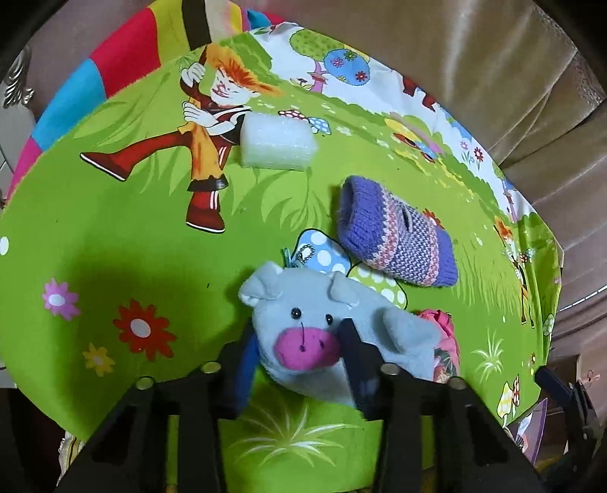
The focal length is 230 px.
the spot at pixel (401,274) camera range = 16 centimetres
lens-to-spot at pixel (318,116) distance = 25 centimetres
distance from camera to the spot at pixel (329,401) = 11 centimetres
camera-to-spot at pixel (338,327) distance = 11 centimetres
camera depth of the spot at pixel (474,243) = 27 centimetres
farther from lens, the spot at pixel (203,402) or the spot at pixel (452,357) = the spot at pixel (452,357)
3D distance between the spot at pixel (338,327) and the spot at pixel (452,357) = 11 centimetres
